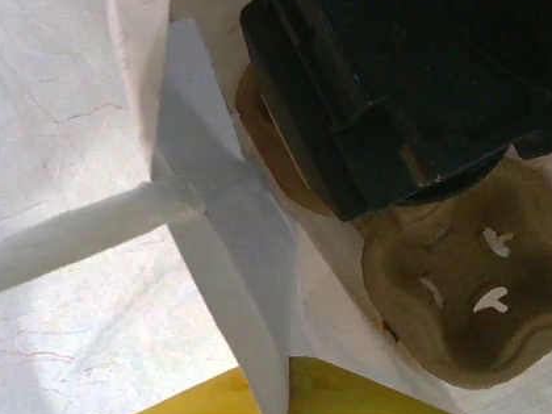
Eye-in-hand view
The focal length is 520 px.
Question: Give me the depth of the surface at x=342, y=41. Give it in centimeters.
Answer: Estimated at 9.7 cm.

Question: Relative to the camera, is the surface at x=459, y=392 nearer than the surface at x=347, y=59?
Answer: no

Question: Looking at this photo, what's the depth of the surface at x=535, y=141 (centimeters)?
Answer: Its depth is about 10.8 cm.

Question: Give me the depth of the surface at x=42, y=352. Give it in centimeters.
Answer: Estimated at 32.5 cm.

Question: What's the camera depth reading for the surface at x=333, y=44 (centimeters)?
Answer: Depth: 9.8 cm.

Question: Depth estimate for the surface at x=97, y=9, please. Give it in centimeters.
Answer: Somewhere near 32.3 cm.

